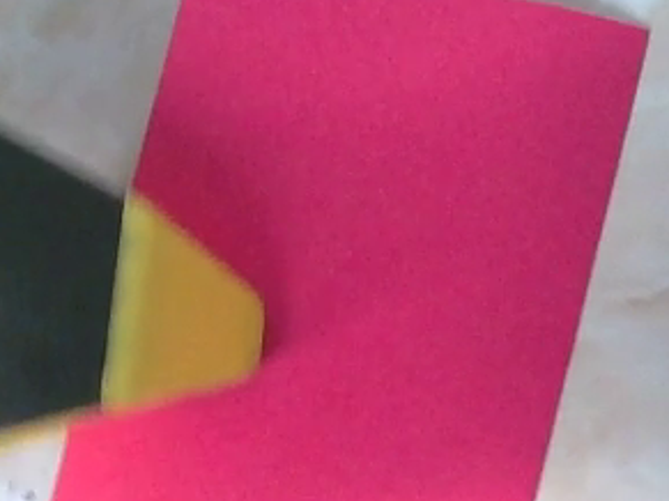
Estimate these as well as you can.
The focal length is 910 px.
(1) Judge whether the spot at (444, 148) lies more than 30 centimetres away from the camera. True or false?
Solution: False
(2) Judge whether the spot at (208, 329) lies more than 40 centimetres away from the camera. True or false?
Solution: False
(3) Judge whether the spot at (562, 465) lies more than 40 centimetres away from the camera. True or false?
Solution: False
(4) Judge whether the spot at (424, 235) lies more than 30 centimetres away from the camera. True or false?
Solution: False
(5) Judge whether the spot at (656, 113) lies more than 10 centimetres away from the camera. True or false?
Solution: True
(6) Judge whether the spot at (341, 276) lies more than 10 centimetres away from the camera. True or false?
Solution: True
